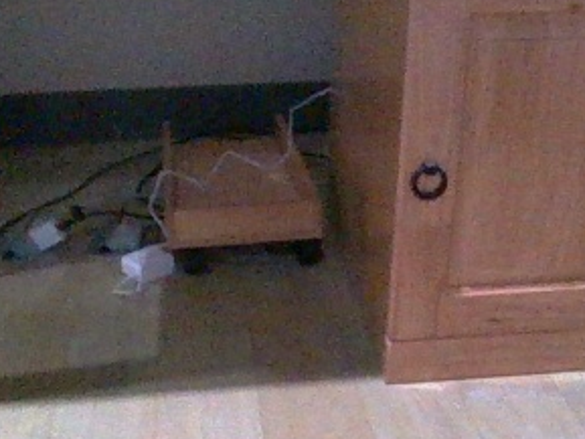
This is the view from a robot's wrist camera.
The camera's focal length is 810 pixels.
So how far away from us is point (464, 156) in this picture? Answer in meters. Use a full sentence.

The estimated depth of point (464, 156) from the camera is 0.926 meters.

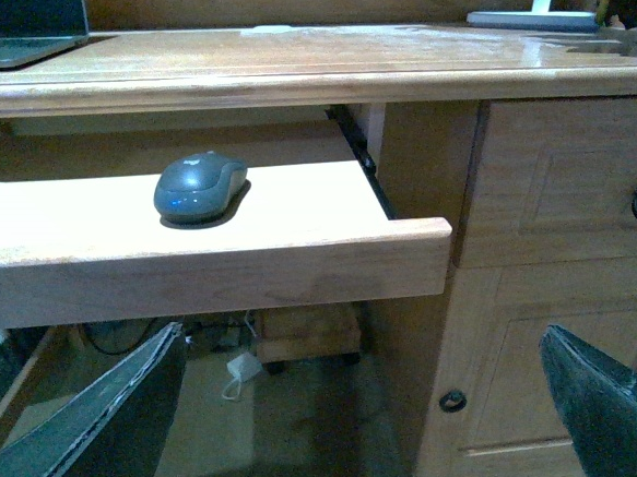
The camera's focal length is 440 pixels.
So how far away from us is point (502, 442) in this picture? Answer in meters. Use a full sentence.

The estimated depth of point (502, 442) from the camera is 0.721 meters.

